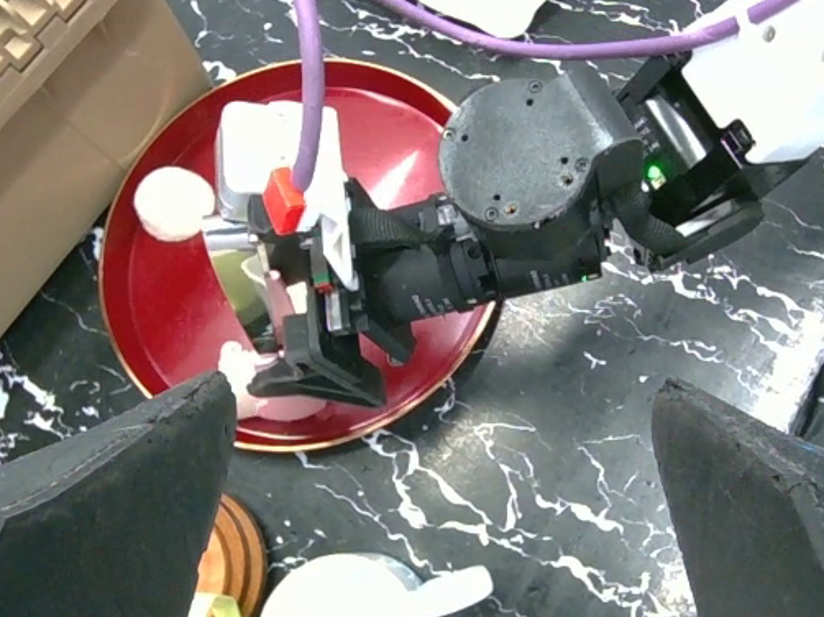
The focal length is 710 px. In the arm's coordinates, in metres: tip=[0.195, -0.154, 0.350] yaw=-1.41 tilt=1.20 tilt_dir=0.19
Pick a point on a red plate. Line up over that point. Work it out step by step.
Red plate: pixel (166, 310)
Where the gripper would land: (490, 489)
Offset right in the image ≈ -0.239 m
Offset up in the image ≈ 0.131 m
Image right, in the arm's axes = (cos(yaw), sin(yaw)) = (cos(-1.41), sin(-1.41)) = (0.160, -0.987)
Image up, in the arm's axes = (-sin(yaw), cos(yaw)) = (0.987, 0.160)
Move = offset right · image right + offset up · image up = -0.239 · (0.160, -0.987) + 0.131 · (0.987, 0.160) = (0.091, 0.257) m
Goal = tip + move = (0.195, -0.154) + (0.091, 0.257) = (0.286, 0.103) m
Length of the move = √(0.091² + 0.257²) = 0.273 m
Lined up before moving (within 0.02 m)? 0.273 ≥ 0.02, so no
